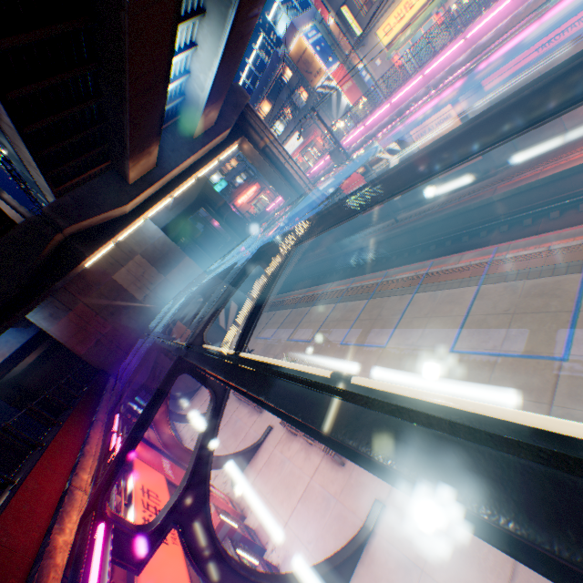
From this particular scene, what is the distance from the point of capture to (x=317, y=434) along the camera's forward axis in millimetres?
2154

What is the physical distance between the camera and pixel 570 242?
32.3 ft

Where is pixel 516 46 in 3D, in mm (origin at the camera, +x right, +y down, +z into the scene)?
(3635, -3959, 4719)

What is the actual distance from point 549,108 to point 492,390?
26.0 ft

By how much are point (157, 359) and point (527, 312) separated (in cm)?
1872

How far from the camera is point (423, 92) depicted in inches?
632

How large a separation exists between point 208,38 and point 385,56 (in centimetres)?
1912

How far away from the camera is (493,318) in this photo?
9781 millimetres

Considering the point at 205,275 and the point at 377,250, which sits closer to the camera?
the point at 205,275

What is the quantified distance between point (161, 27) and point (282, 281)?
95.9 ft

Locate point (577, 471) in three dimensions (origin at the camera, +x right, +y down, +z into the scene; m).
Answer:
(0.78, 0.49, 0.79)

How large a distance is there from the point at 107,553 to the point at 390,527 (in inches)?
252

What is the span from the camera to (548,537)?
0.74 m

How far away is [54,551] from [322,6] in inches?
1446

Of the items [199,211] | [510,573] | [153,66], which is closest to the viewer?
[510,573]

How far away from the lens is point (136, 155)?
15039 millimetres

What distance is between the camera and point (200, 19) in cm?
1262

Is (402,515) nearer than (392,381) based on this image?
Yes

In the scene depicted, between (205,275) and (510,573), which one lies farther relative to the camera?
(205,275)

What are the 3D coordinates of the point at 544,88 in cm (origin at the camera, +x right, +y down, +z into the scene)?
(198, -159, 229)

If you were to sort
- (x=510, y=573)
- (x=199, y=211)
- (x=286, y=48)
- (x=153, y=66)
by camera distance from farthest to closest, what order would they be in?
(x=199, y=211) → (x=286, y=48) → (x=153, y=66) → (x=510, y=573)

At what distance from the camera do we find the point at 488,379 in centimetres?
838

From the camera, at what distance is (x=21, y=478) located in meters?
6.86
